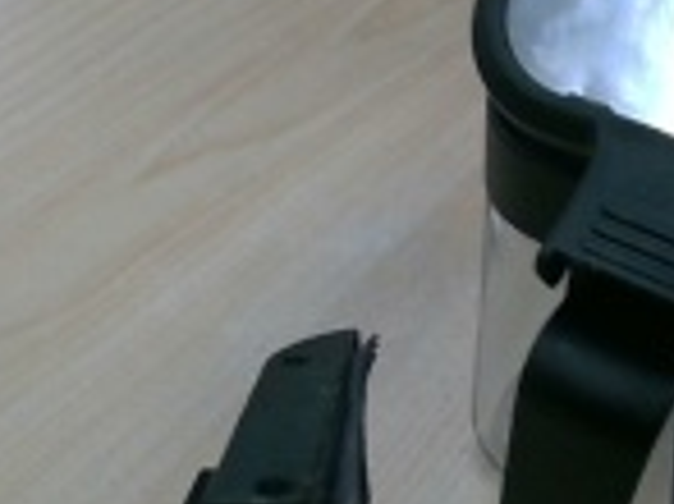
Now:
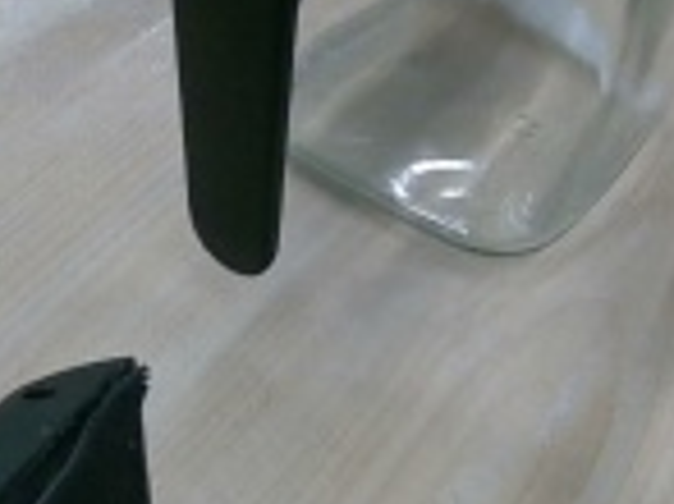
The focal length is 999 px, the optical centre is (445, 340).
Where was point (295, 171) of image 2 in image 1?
hidden
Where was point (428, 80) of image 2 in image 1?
hidden
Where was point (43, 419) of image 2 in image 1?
on the gripper
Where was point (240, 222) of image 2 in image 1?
out of view
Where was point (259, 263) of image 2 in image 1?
out of view
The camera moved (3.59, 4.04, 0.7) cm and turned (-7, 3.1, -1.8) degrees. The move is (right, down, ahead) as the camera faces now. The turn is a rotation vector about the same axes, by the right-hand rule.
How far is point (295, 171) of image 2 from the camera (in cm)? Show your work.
In image 1: hidden, so can't triangulate
Depth by eye ~ 19.2 cm
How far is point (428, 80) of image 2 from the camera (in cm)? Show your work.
In image 1: hidden, so can't triangulate
Depth by eye ~ 20.8 cm
